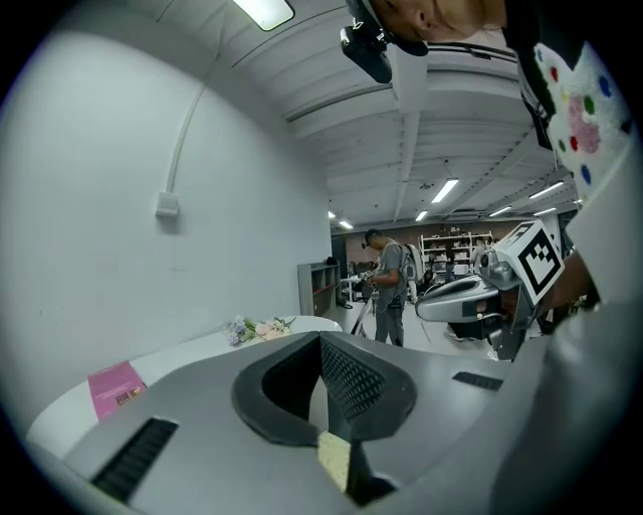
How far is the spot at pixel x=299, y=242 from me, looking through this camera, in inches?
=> The camera is 52.6 inches from the spot at pixel x=299, y=242.
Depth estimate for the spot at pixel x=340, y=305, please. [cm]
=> Roughly 188.7 centimetres.
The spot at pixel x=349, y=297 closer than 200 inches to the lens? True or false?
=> True.
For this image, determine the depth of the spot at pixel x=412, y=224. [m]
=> Roughly 4.141 metres from the viewpoint.
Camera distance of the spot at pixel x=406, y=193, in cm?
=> It's roughly 306.5 centimetres from the lens.
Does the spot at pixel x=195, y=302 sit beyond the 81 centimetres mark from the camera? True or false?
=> False.
